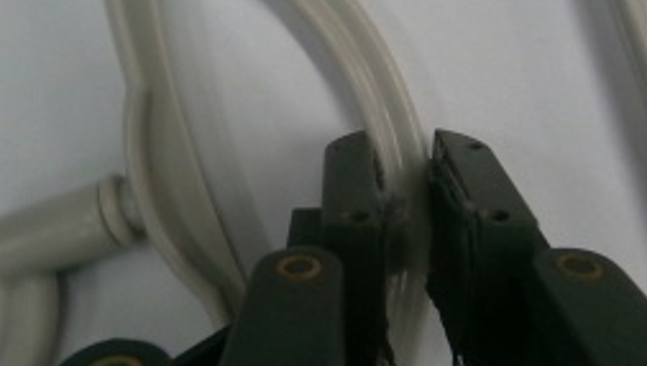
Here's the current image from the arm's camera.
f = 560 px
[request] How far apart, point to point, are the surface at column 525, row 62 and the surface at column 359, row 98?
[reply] 4 centimeters
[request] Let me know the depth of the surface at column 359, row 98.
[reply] 10 centimeters
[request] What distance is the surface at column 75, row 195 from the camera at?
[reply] 11 centimeters
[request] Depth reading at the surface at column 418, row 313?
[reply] 10 centimeters
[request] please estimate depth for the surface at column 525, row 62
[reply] 11 centimeters
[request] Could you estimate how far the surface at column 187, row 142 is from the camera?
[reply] 11 centimeters
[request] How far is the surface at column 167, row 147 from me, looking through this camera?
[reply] 11 centimeters
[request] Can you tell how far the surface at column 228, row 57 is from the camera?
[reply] 11 centimeters
